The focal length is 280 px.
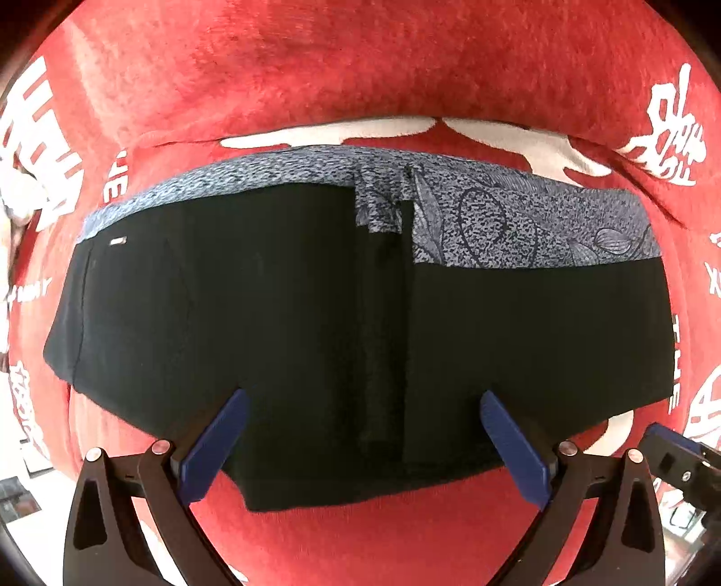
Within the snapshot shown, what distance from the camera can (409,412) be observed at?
115 millimetres

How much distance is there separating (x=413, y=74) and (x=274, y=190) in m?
0.117

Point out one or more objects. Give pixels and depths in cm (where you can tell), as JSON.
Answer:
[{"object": "red cushion", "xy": [361, 68], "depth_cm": 13.2}, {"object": "black pants", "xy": [280, 316], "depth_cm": 13.4}, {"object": "grey-blue patterned band", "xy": [518, 221]}]

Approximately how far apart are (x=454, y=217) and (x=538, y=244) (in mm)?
52

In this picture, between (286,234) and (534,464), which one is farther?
(286,234)

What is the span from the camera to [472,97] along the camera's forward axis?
0.137 m

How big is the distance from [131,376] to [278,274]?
13.7 centimetres

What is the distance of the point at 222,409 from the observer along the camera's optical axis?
0.086 metres

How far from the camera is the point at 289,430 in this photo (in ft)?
0.402

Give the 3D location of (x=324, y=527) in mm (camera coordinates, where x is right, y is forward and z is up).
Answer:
(-22, 125, -131)

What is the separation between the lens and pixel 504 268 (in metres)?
0.127

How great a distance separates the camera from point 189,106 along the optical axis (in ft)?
0.524

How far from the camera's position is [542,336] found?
0.124 metres

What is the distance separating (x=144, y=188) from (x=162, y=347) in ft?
0.600

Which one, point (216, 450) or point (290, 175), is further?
point (290, 175)

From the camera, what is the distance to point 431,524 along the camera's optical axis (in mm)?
122

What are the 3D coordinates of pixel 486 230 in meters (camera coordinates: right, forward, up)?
(0.062, 0.126, 0.038)

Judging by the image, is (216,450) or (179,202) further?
(179,202)
